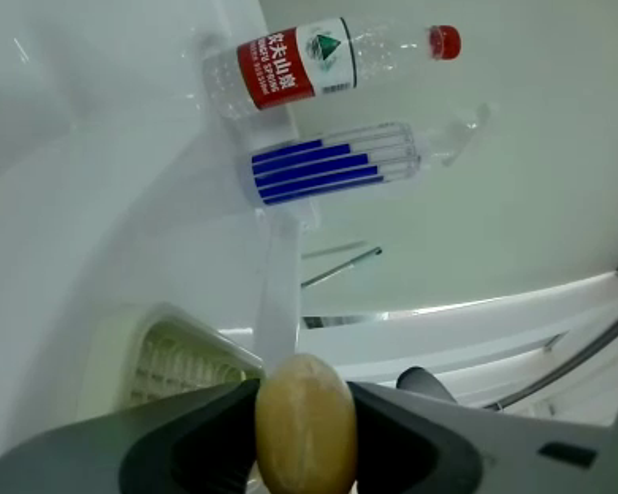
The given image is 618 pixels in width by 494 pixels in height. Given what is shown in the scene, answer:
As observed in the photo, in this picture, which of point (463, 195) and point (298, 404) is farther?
point (463, 195)

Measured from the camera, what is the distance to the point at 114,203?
0.297 feet

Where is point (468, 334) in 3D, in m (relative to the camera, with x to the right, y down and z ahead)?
(0.712, 0.379, 0.917)

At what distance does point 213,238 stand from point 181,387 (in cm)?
10.3

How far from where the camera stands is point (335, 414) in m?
0.071

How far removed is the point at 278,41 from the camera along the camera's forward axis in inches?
6.29

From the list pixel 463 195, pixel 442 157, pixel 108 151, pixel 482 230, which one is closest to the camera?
pixel 108 151

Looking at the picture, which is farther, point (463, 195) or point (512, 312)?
point (512, 312)

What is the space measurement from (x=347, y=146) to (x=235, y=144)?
0.352ft

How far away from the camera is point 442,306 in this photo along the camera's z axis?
1.018m

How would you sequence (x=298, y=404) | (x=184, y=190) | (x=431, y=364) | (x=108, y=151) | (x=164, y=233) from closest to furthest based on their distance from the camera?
(x=298, y=404) → (x=108, y=151) → (x=164, y=233) → (x=184, y=190) → (x=431, y=364)

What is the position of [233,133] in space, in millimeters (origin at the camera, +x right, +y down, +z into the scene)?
(-73, -113, 219)

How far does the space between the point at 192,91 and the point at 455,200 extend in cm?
67.4

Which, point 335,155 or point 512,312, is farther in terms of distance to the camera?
point 512,312

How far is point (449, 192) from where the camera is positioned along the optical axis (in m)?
0.599

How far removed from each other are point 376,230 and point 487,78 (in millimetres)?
475

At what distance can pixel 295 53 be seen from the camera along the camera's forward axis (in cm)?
16.1

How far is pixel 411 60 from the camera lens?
17.6 cm

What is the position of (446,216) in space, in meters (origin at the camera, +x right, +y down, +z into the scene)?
(0.401, -0.094, 0.654)

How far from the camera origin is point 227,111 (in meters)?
0.199

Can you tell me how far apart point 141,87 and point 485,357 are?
4.372ft

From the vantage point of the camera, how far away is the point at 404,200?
621 millimetres

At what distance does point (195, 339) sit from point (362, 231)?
642 mm
